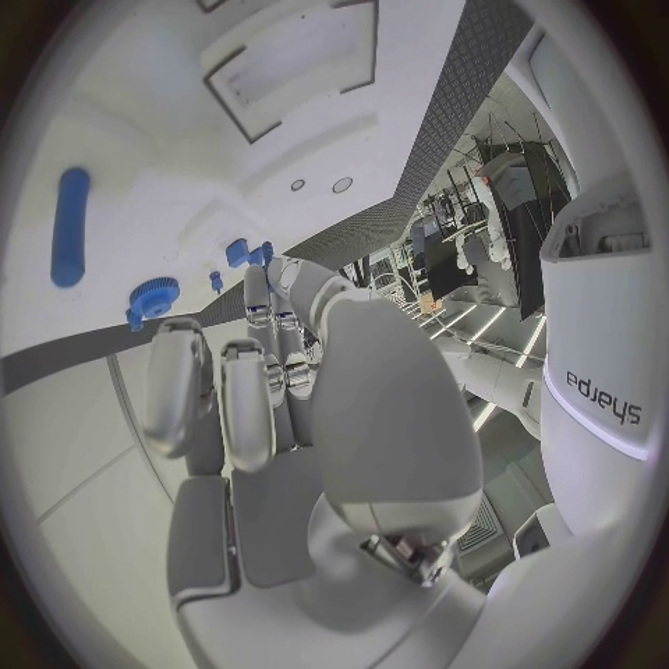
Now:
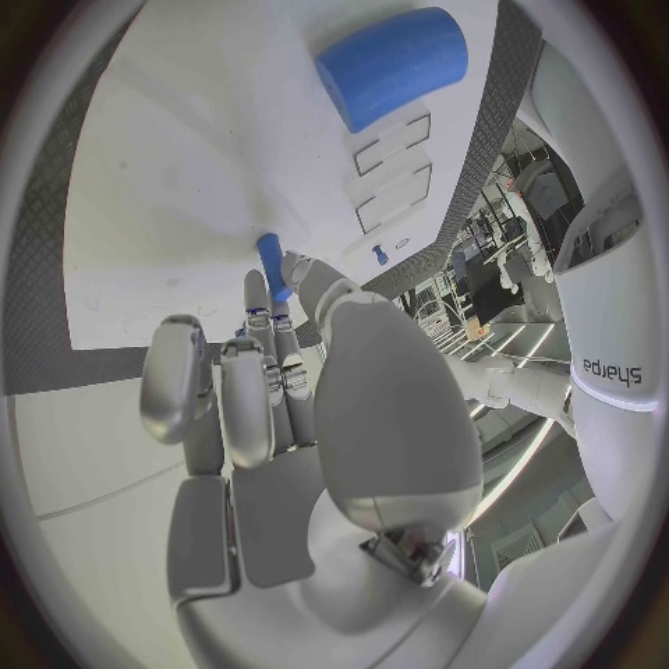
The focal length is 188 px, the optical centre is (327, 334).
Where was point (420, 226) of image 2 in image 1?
[371, 168]
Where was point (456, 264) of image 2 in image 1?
[415, 238]
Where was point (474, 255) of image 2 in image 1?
[433, 232]
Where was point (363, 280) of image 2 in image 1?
[293, 240]
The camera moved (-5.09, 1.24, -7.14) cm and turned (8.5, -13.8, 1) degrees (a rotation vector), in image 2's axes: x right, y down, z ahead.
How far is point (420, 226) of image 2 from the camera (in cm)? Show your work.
In image 1: (371, 168)
Lens distortion: too large to triangulate
Depth ~ 22.9 cm
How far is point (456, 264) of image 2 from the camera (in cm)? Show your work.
In image 1: (415, 238)
Lens distortion: too large to triangulate
Depth ~ 160.7 cm
